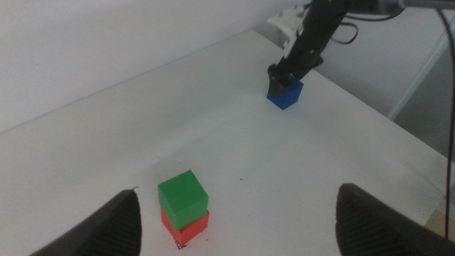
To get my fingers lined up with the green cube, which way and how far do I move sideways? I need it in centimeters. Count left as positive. 6.4
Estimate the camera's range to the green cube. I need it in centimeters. 43.3
